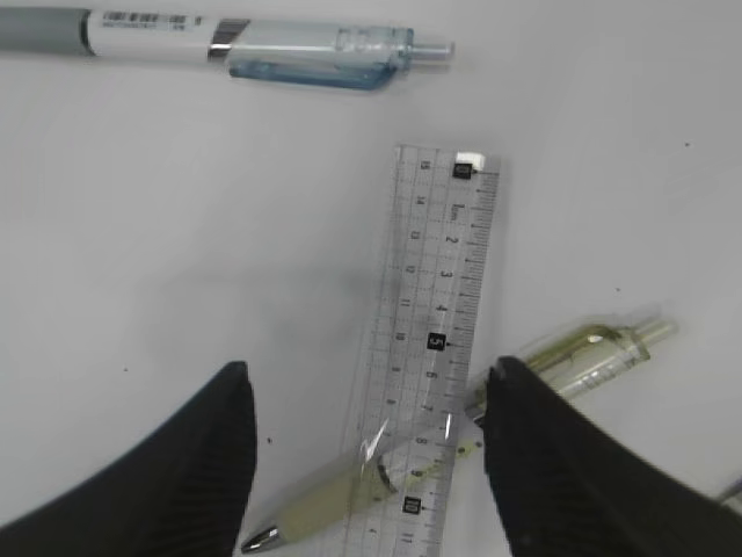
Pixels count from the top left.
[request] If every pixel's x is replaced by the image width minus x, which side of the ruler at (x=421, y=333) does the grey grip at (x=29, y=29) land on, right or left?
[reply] Right
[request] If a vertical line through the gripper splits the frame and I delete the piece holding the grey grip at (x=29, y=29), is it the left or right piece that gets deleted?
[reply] Left
